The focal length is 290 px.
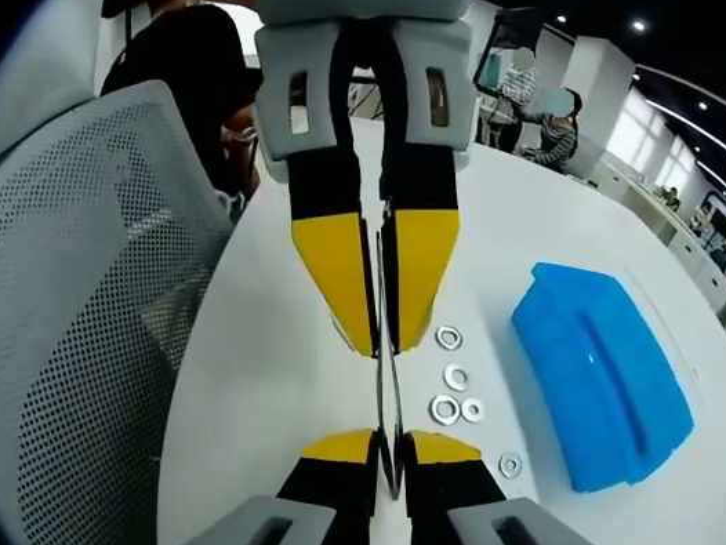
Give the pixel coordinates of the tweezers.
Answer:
(387, 377)

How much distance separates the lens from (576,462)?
0.114 m

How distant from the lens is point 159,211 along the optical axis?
0.187 metres

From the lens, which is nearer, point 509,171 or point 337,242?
point 337,242

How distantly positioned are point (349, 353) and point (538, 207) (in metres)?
0.425

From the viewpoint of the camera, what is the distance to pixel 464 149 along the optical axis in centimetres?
8.8

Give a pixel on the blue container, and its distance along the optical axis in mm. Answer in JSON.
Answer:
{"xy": [610, 377], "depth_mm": 175}

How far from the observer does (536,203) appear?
1.421 ft

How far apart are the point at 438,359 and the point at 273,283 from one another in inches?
4.91

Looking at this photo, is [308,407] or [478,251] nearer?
[308,407]

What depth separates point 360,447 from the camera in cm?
8.3

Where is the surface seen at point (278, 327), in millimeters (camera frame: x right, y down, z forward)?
(-54, 34, 176)

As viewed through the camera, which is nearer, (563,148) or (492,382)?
(492,382)

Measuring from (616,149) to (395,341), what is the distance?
5.645m

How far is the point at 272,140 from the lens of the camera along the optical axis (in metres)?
0.084

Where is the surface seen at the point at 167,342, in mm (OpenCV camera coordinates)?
(-150, 49, 181)

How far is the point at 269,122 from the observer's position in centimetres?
8.4

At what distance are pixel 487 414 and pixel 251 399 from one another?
0.137m

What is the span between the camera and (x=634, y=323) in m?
0.171
